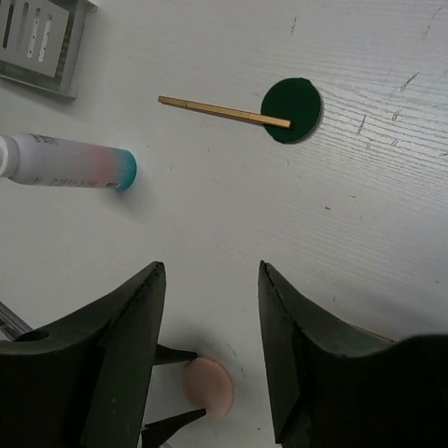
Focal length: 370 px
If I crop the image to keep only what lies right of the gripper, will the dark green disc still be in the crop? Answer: yes
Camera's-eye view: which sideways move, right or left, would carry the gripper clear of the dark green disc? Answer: left
